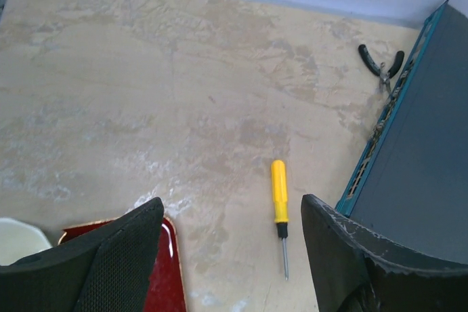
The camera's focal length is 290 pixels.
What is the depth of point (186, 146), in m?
0.382
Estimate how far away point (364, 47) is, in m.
0.485
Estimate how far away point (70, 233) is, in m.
0.316
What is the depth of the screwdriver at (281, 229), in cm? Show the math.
True size ~ 14.9 cm
Edge pixels: (277, 160), (285, 280)
Size in pixels = sqrt((285 - 277)**2 + (280 - 160)**2) = 120 px
Depth = focal length * true size / size in pixels = 290 * 14.9 / 120 = 36.0 cm
